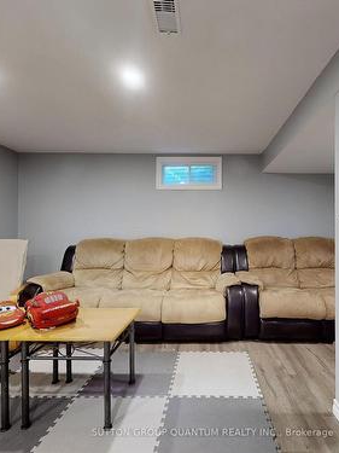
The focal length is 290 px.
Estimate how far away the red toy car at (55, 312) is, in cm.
190.2
